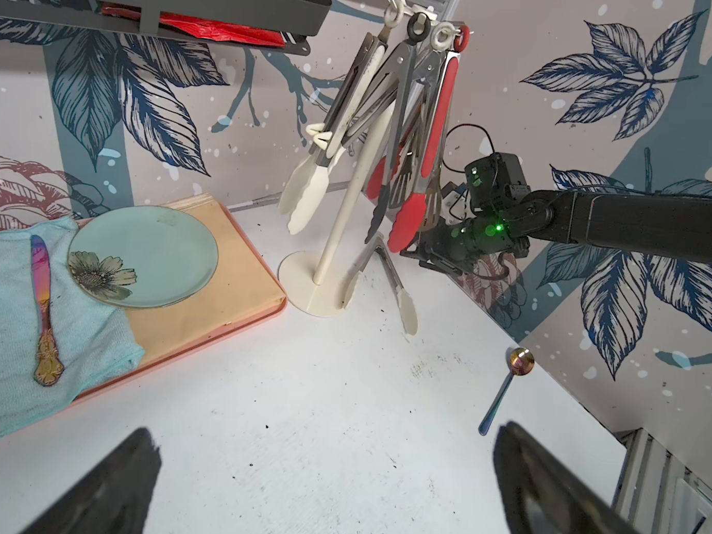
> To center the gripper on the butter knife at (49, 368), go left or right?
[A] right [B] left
B
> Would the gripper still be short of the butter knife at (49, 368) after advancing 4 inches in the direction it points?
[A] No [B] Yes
B
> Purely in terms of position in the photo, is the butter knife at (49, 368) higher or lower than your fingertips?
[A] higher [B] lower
A
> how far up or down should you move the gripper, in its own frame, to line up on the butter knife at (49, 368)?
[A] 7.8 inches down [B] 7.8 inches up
A
